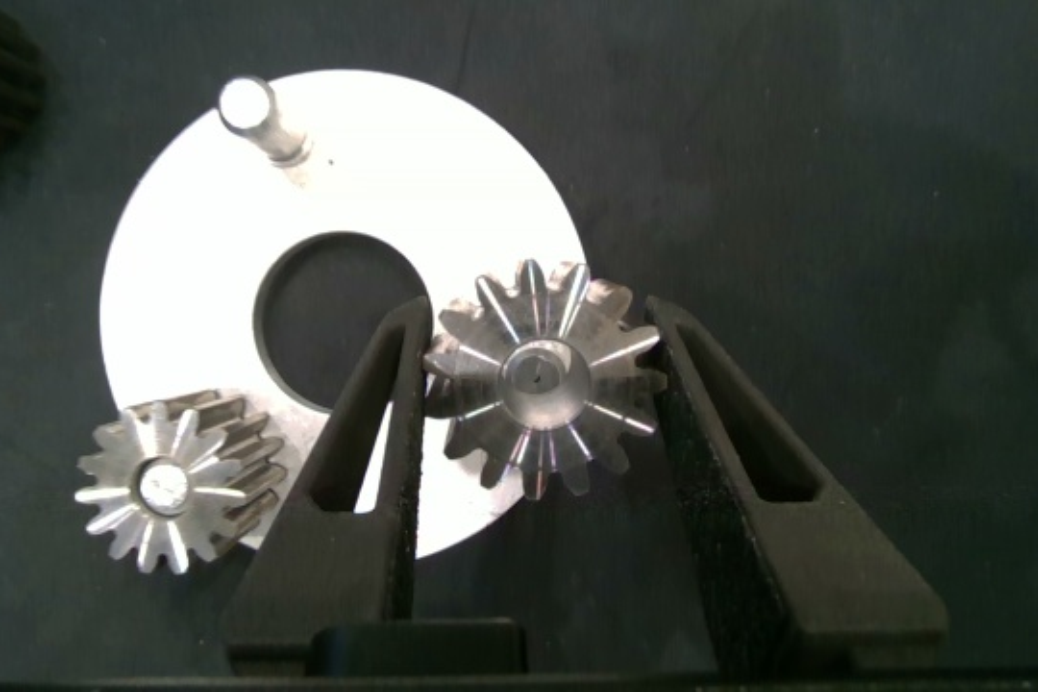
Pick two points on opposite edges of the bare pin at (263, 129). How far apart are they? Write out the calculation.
True span ≈ 2.6 cm
Edges: (231, 79), (285, 164)
Span in pixels = sqrt((285 - 231)^2 + (164 - 79)^2) = 101 px
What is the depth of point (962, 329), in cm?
17.2
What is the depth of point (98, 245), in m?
0.182
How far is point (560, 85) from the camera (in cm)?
17.4
